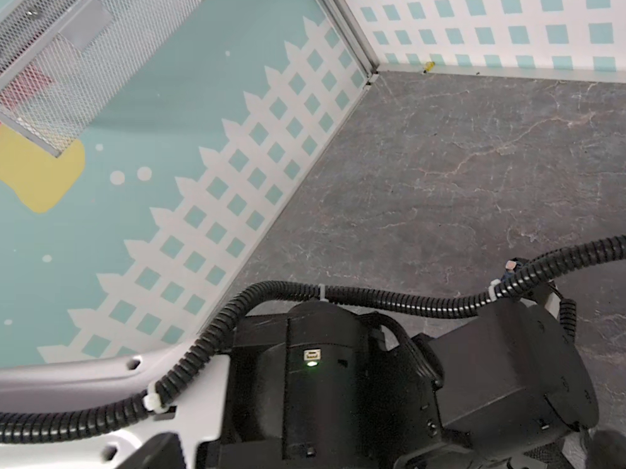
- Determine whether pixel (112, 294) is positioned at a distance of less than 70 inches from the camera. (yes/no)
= Yes
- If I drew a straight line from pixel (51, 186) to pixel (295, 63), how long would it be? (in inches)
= 17.0
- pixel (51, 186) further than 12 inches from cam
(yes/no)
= Yes
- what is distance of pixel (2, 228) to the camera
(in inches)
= 25.4
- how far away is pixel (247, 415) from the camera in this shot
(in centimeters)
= 19.3
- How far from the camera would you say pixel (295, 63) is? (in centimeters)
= 81.6
